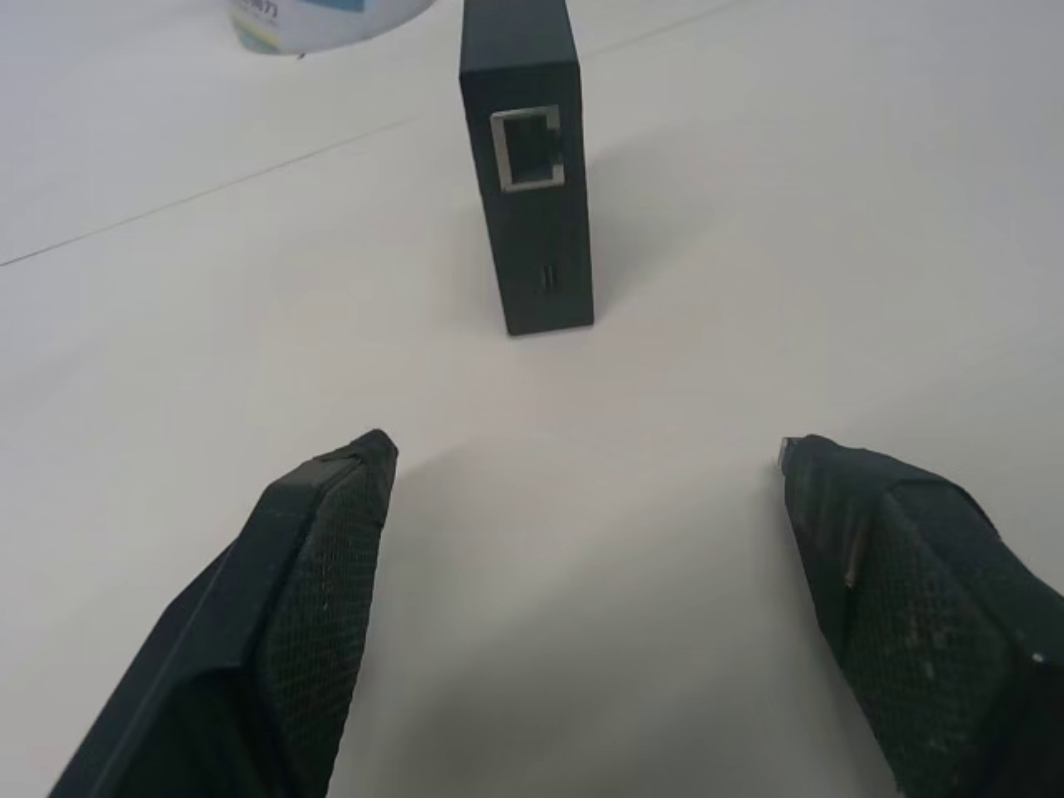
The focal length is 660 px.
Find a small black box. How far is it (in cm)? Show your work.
Pixel: (519, 50)
Opposite edges: (475, 169), (585, 161)
Size in the image = √((585 − 475)² + (169 − 161)²) = 110 px
Physical size ≈ 1.8 cm
Depth = focal length × physical size / size in the image = 660 × 1.8 / 110 = 10.8 cm
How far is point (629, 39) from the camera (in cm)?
22.1
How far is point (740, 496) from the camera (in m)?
0.104
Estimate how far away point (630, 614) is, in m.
0.095
